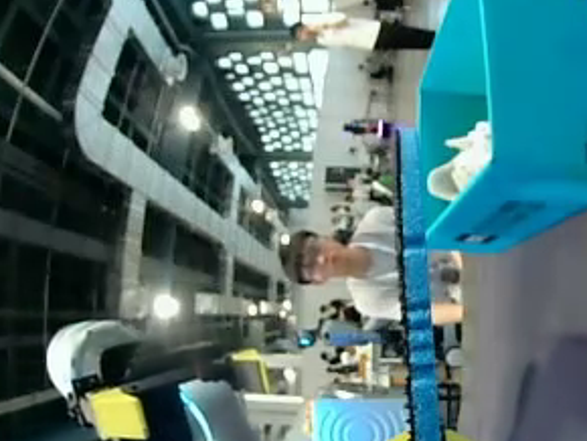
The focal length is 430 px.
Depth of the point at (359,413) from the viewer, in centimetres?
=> 300.8 centimetres.
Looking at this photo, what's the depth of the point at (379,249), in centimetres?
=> Close to 161.8 centimetres.
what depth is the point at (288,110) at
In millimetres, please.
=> Around 7727 millimetres.
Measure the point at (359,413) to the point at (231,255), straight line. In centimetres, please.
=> About 527.5 centimetres apart.
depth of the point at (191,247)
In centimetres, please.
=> About 768.4 centimetres from the camera.
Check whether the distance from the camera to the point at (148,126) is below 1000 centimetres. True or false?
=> True.
